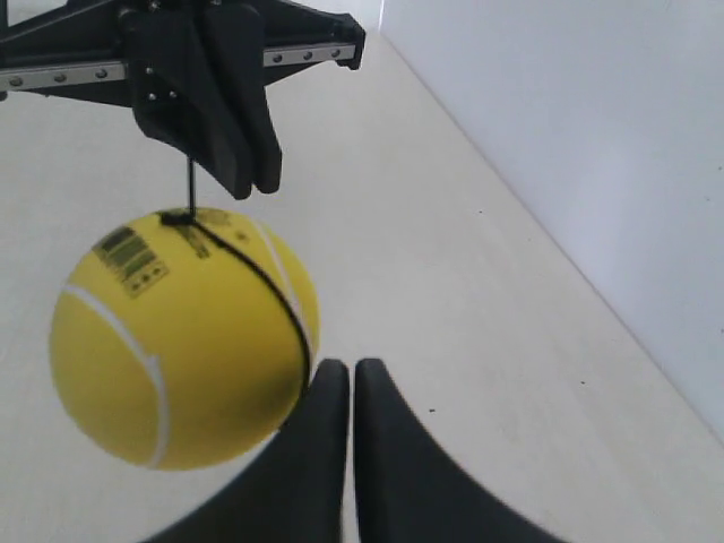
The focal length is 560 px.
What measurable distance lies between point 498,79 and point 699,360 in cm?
28.9

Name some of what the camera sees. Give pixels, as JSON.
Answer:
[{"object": "ball", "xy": [182, 352]}]

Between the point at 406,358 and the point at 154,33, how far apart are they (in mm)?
202

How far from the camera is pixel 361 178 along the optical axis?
46.5cm

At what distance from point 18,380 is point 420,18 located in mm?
574

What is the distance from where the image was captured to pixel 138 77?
18.4cm

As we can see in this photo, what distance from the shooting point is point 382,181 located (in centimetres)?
46.3

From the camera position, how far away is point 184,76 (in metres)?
0.168

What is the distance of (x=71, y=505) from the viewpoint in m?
0.219

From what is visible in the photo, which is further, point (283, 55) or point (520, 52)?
point (520, 52)

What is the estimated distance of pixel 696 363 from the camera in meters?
0.297

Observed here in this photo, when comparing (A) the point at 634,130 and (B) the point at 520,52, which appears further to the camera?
(B) the point at 520,52

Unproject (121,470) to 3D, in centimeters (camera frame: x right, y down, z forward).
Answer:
(-9.9, 9.2, 23.4)

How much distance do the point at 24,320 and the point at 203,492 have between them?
144 mm

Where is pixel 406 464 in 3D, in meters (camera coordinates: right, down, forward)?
(0.006, 0.030, 0.077)

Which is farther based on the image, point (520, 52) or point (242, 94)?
point (520, 52)

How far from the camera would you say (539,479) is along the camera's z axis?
25.2 centimetres

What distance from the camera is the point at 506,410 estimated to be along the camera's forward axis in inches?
11.09
